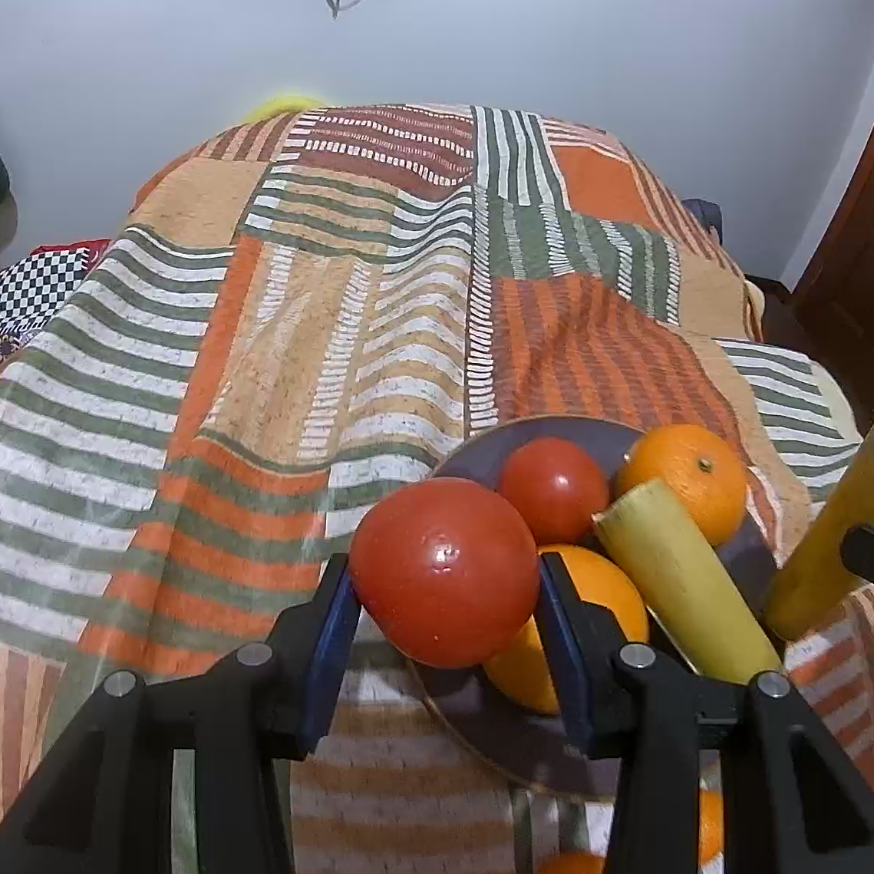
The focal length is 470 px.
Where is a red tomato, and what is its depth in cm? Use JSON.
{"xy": [440, 558], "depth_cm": 9.6}
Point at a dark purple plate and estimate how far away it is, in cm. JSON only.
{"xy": [517, 741], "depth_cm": 14.3}
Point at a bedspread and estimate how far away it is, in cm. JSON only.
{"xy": [325, 298], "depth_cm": 29.2}
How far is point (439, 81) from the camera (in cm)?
92.9
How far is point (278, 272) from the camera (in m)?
0.31
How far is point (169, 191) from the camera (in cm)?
29.7
